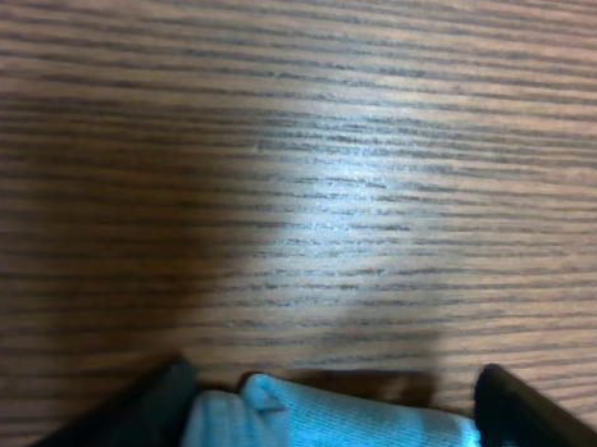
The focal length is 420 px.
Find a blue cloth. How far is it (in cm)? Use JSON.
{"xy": [288, 422], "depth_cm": 9.8}
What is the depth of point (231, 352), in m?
0.101
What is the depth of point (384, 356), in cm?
11.0
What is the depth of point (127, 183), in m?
0.092
